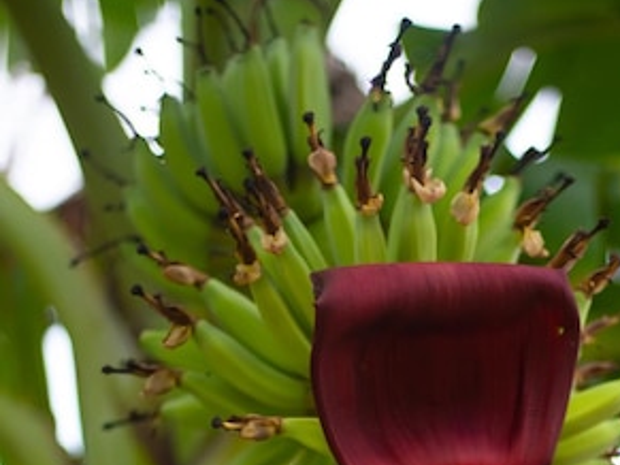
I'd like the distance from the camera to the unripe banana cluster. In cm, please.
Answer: 100.2
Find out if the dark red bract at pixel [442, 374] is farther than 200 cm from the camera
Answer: no
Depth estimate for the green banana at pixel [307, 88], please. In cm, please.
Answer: 116.5
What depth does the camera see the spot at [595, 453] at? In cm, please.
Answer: 103.6
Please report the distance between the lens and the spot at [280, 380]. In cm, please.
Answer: 102.9
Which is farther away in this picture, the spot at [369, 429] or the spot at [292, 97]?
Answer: spot at [292, 97]
